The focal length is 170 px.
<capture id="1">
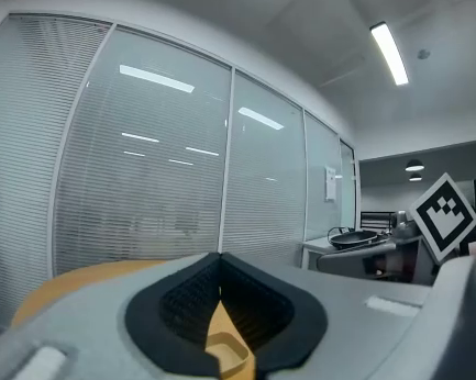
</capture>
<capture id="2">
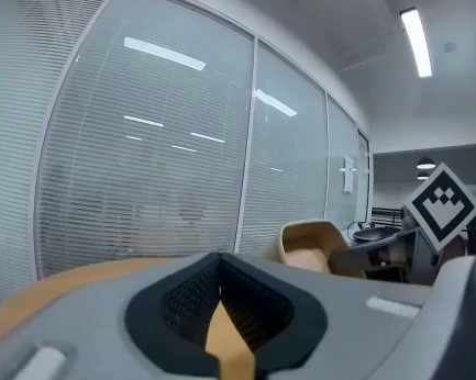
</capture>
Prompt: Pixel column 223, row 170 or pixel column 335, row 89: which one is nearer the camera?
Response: pixel column 223, row 170

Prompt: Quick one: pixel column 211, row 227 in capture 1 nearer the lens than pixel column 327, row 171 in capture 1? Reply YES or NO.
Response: YES

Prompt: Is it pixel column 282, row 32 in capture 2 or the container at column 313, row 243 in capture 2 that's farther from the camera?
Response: pixel column 282, row 32 in capture 2

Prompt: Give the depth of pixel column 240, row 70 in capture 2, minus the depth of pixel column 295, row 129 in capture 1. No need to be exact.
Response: -3 ft

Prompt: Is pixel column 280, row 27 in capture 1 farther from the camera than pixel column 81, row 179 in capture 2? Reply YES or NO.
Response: YES

